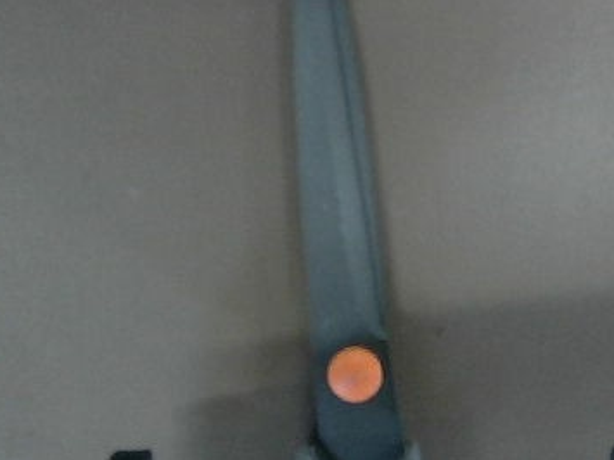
Q: Where along the depth axis is the spot at column 486, row 417, counting from the camera?
A: 15.6 cm.
Q: camera to the spot at column 30, row 287 distance pls
A: 15.1 cm.
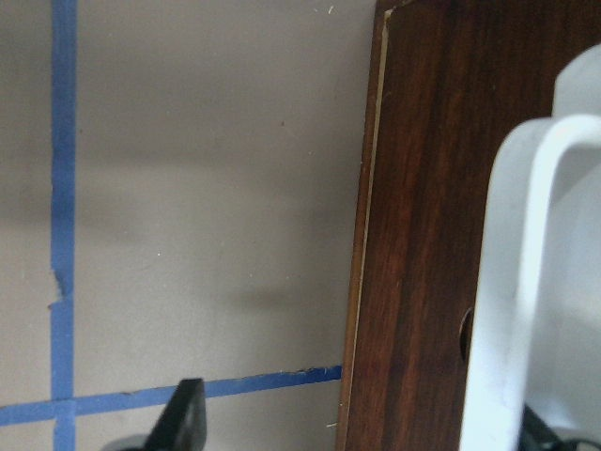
Q: Where along the depth axis is the spot at column 193, row 334, counting from the camera?
A: 24.2 cm.
Q: camera to the spot at column 179, row 107 distance pls
A: 22.4 cm.
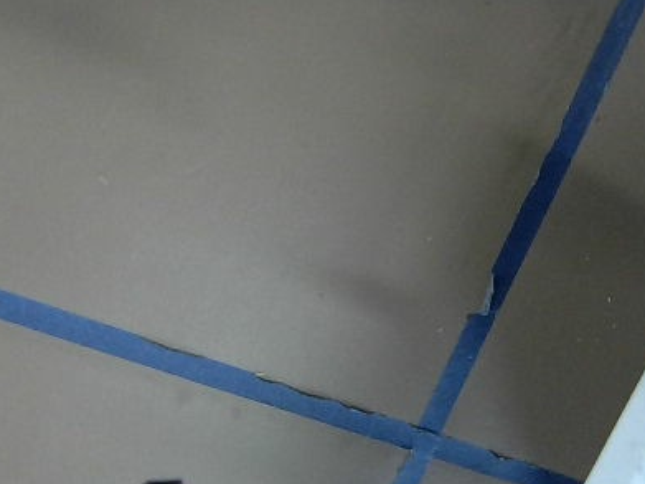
Q: Where along the depth axis is the spot at column 172, row 197, counting from the camera?
A: 25.9 cm.
Q: camera to the spot at column 403, row 56 distance pls
A: 25.5 cm.
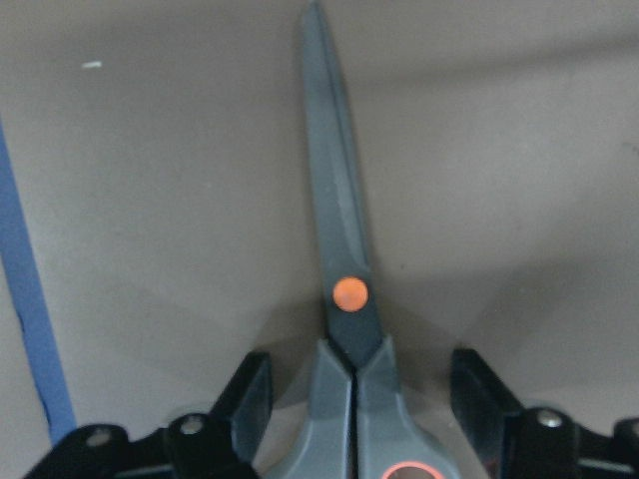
Q: Where along the depth axis is the spot at column 90, row 116, counting from the camera?
A: 13.2 cm.
Q: camera to the spot at column 507, row 150 distance pls
A: 13.5 cm.
